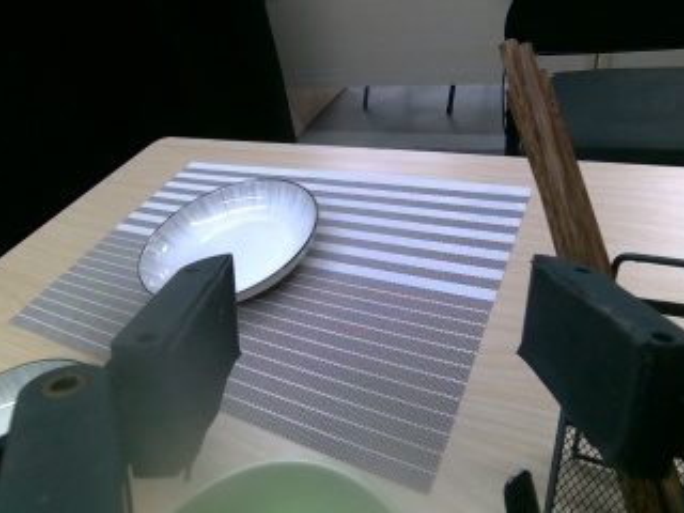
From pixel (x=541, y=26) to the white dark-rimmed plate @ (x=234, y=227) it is 59.3 centimetres.
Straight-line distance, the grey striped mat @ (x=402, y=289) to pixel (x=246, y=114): 140.4 centimetres.
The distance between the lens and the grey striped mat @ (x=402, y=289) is 38.4 centimetres.
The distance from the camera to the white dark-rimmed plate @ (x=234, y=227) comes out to 50.4 centimetres.
